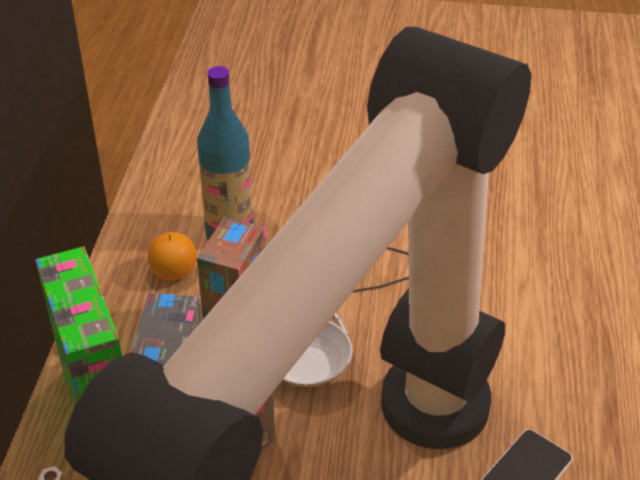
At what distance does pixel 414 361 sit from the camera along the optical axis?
129.3cm

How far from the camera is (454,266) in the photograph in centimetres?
114.7

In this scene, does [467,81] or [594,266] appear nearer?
[467,81]

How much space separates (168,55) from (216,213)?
223.7 centimetres

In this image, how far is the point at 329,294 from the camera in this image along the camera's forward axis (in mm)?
899

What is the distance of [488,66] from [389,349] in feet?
1.502

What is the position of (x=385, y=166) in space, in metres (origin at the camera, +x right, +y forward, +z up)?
(0.058, 0.935, 0.065)

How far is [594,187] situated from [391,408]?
0.610 m

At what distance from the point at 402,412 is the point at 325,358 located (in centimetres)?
15.7

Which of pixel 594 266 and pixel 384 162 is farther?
pixel 594 266

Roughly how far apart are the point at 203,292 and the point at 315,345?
0.181 metres

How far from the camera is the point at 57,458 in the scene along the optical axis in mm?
1351

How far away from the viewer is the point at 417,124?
0.955 metres

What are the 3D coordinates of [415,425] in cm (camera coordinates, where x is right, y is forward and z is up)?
(12.2, 134.8, -23.7)

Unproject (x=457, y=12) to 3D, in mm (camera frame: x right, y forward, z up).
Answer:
(281, 2159, 465)

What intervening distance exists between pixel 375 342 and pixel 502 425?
0.713 ft

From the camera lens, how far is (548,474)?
52.23 inches

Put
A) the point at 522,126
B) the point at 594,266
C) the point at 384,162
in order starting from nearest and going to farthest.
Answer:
the point at 384,162, the point at 594,266, the point at 522,126

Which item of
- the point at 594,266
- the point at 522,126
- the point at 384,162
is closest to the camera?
the point at 384,162

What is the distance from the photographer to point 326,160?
1.801 metres

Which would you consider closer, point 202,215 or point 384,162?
point 384,162

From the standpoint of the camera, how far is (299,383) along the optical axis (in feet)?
4.580

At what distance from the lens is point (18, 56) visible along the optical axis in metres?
2.057
